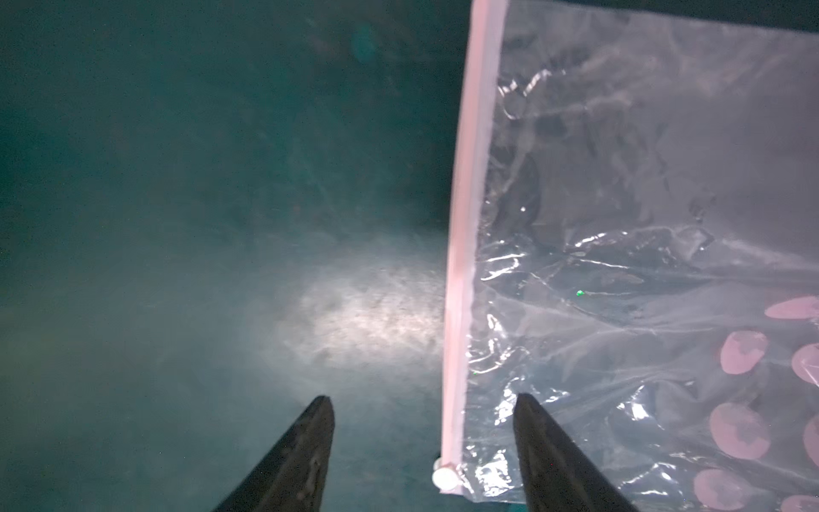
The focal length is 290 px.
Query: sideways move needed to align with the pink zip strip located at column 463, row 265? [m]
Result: right: 0.022 m
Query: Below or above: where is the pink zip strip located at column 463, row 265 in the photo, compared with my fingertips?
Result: above
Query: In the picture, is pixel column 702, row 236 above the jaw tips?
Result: yes
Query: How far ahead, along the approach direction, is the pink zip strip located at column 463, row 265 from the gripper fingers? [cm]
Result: about 7.2 cm
